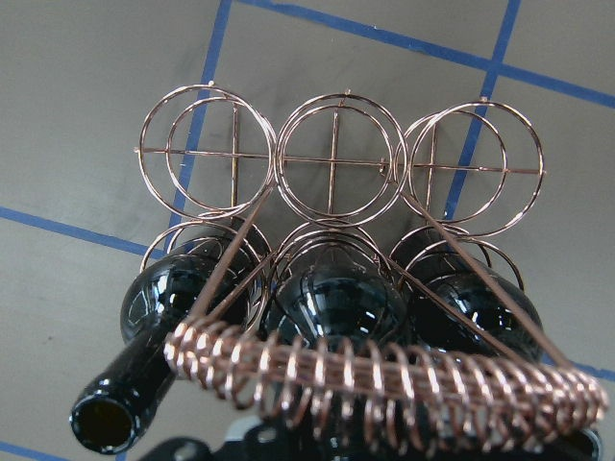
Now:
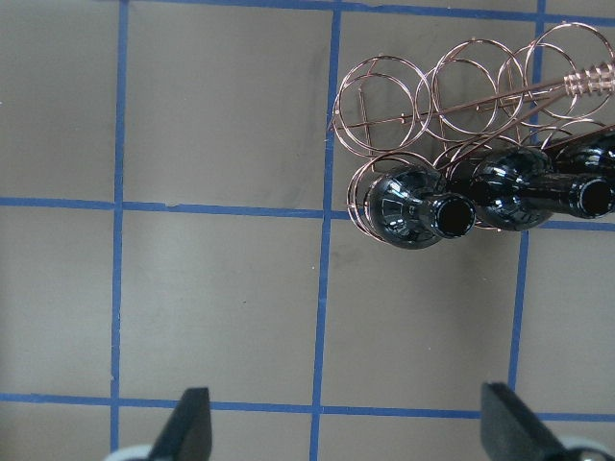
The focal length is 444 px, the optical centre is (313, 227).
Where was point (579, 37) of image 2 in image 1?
[539, 105]
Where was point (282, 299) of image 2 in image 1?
[96, 344]
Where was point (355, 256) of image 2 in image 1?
hidden
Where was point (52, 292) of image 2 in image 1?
out of view
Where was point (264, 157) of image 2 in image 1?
[100, 169]
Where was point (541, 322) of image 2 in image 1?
hidden
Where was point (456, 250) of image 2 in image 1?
hidden
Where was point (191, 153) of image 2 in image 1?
[10, 143]
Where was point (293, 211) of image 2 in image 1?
[126, 243]
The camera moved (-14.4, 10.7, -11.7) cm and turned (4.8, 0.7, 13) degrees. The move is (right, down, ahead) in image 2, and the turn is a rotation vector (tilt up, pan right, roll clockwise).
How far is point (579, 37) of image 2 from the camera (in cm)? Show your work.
Same point in image 1: (539, 105)
Lens distortion: small
With the camera's turn undone = (539, 105) rotated by (-4.8, -0.7, -13) degrees = (499, 99)
Shift in x = 499 − 579 = -80 px
Pixels from centre = 499 − 313 = 186 px
Depth = (focal length × move right − pixels from centre × move ahead) / shift = (444 × (-14.4) − 186 × (-11.7)) / (-80) = (-6393.6 − (-2176.2)) / (-80) = -4217.4 / (-80) = 52.7 cm
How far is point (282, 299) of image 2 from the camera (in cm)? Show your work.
Same point in image 1: (96, 344)
Lens distortion: small
With the camera's turn undone = (96, 344) rotated by (-4.8, -0.7, -13) degrees = (120, 434)
Shift in x = 120 − 282 = -162 px
Pixels from centre = 120 − 313 = -193 px
Depth = (focal length × move right − pixels from centre × move ahead) / shift = (444 × (-14.4) − (-193) × (-11.7)) / (-162) = (-6393.6 − 2258.1) / (-162) = -8651.7 / (-162) = 53.4 cm
